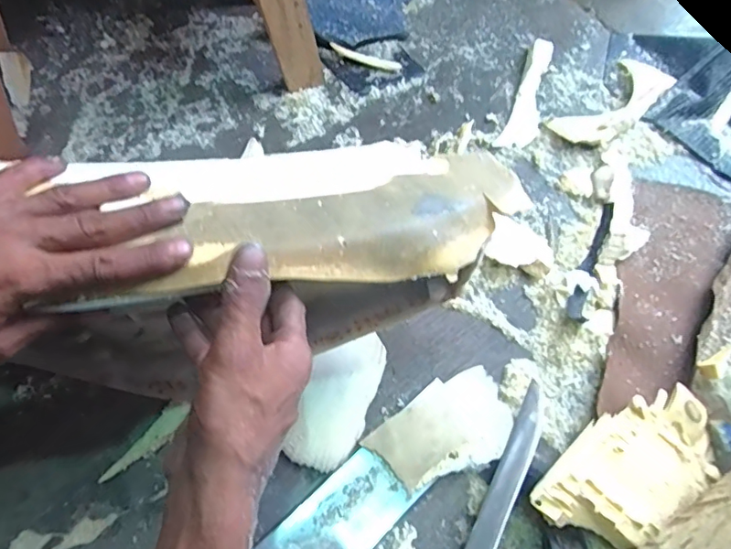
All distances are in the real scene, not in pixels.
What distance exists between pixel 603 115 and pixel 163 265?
2.170 ft

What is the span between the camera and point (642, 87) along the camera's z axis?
77.9 centimetres

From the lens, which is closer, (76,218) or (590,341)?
(76,218)

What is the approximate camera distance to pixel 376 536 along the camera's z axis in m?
0.49

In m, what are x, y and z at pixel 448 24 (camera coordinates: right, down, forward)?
(0.133, -0.399, 0.848)

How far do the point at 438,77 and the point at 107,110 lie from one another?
47.4 cm

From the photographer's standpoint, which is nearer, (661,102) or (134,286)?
(134,286)

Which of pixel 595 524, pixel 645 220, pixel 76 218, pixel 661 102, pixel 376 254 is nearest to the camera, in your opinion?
pixel 76 218

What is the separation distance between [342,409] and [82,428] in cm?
26.1

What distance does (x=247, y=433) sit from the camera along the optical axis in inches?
10.41

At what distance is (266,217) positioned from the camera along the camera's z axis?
349 millimetres

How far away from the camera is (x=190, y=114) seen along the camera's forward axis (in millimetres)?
732

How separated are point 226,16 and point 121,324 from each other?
0.58 m

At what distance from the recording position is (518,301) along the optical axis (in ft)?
2.05

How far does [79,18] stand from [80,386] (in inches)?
23.09

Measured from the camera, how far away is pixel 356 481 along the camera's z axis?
1.697 ft

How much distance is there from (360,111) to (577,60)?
1.153 feet

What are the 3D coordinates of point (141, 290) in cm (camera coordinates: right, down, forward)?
(-13.4, 1.0, 31.3)

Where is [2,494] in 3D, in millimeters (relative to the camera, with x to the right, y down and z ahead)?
(-346, 210, 496)

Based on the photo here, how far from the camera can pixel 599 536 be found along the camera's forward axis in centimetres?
49.0

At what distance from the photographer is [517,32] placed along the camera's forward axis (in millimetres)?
840

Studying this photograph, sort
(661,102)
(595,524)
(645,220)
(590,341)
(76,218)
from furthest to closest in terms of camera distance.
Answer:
(661,102)
(645,220)
(590,341)
(595,524)
(76,218)

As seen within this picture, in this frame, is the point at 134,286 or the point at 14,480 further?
the point at 14,480
